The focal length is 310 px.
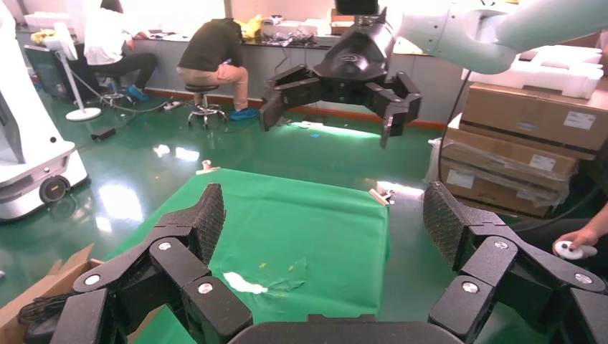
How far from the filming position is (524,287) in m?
0.10

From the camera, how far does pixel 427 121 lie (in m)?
3.46

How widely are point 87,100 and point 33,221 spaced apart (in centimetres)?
287.3

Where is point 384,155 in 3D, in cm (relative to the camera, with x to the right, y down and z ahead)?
(79.2, -20.6, 309.8)

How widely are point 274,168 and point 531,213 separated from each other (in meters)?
2.04

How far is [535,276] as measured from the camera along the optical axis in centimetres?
9.8

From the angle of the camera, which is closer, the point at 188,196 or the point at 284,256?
the point at 284,256

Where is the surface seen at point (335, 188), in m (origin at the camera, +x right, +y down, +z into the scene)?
(0.094, 0.040, 0.966)

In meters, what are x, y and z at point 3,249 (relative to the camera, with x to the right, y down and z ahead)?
(-2.028, 0.494, 2.089)

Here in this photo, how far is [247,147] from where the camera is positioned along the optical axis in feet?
11.18

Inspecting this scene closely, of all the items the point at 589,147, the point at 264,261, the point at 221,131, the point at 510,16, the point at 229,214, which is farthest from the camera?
the point at 221,131

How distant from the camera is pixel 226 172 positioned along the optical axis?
102.4cm

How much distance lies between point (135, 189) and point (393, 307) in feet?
7.63

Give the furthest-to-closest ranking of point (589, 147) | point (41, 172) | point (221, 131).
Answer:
point (221, 131) → point (41, 172) → point (589, 147)

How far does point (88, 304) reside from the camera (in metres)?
0.08

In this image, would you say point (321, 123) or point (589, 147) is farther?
point (321, 123)

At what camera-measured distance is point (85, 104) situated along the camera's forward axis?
454.8 cm

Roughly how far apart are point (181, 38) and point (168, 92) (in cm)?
85.9

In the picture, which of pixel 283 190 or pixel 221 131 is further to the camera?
pixel 221 131

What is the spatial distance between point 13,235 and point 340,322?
301.6 cm

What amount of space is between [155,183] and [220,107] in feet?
6.27

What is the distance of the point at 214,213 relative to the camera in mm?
141

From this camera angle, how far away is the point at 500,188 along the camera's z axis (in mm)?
2088
